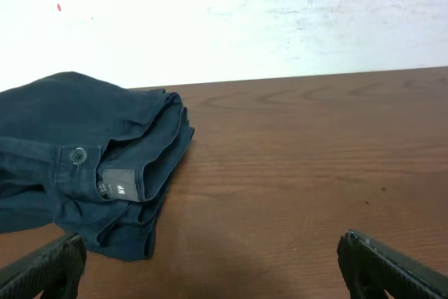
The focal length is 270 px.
the small dark label how wide
(in centimeters) Round it. Say it as you would aloud. Three centimetres.
how far away is the round button from the camera in this shot
(in centimeters) Round it. Say it as you would aloud. Twenty-five centimetres.
